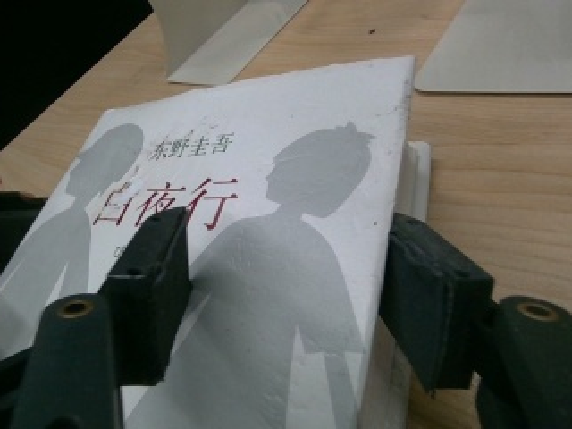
<question>How much distance separates the camera from the cover at (x=263, y=260)? Use mm.</question>
<answer>89</answer>
<question>Which is closest to the camera between point (x=433, y=156) and point (x=358, y=33)?</question>
<answer>point (x=433, y=156)</answer>
<question>What depth would a depth sensor at the camera report for point (x=336, y=109)? Use mm.</question>
<answer>110</answer>
